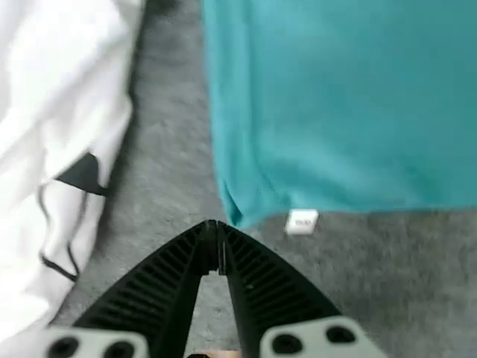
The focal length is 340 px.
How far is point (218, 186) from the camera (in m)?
0.19
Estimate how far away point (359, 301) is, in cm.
21.4
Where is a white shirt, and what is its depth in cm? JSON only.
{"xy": [53, 111], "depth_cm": 14.4}
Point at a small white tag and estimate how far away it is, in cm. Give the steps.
Position in the image: (302, 222)
Opposite edges: (285, 222), (316, 222)
Span in pixels = 316 - 285 = 31 px
Actual span: about 1.7 cm
Distance = focal length * actual span / span in pixels = 340 * 1.7 / 31 = 18.6 cm
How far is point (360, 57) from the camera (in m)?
0.16
